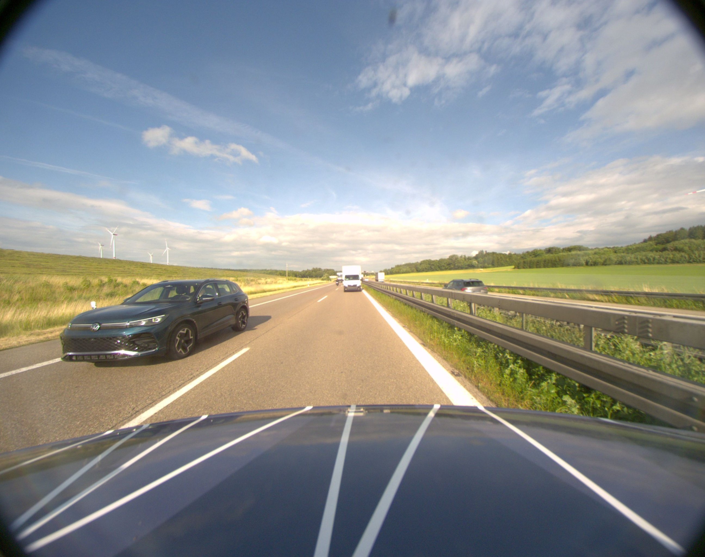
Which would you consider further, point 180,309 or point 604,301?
point 604,301

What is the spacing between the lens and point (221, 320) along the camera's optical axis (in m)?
6.53

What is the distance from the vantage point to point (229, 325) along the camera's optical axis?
22.7 ft

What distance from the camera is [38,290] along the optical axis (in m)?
20.8

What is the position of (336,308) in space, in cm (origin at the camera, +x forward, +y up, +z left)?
(1382, -150, 96)

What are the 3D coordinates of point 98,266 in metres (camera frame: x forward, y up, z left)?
(47.76, 2.86, 49.22)

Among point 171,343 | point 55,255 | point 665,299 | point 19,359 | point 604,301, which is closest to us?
point 171,343

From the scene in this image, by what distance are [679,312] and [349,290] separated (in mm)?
22901

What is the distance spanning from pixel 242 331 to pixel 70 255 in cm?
8272

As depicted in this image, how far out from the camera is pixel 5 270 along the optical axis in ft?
98.4

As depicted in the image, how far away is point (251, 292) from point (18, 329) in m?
20.6

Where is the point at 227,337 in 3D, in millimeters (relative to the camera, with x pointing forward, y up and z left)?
(7434, -1701, 3787)

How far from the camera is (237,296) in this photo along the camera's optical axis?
25.7 ft

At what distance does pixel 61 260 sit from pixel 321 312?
211ft

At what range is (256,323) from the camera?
9.75 m

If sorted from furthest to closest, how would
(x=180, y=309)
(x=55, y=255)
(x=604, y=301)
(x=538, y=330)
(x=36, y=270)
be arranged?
(x=55, y=255) → (x=36, y=270) → (x=604, y=301) → (x=180, y=309) → (x=538, y=330)

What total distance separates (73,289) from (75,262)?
34065 millimetres

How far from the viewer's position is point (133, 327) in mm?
4329

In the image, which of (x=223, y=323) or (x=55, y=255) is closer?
(x=223, y=323)

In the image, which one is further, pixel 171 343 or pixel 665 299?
pixel 665 299

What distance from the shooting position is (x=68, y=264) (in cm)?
4237

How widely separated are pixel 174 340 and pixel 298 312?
7947mm

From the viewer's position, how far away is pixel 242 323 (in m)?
7.73
